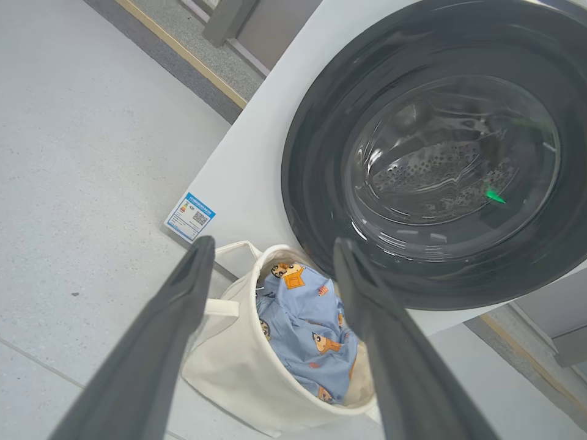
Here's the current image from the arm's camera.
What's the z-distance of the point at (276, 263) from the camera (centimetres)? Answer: 55.6 centimetres
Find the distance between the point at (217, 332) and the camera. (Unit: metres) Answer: 0.473 metres
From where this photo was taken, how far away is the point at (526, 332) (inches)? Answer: 65.7 inches
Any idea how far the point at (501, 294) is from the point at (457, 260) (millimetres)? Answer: 92 millimetres
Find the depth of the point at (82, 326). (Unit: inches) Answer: 17.3 inches
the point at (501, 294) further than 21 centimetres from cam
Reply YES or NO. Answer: YES
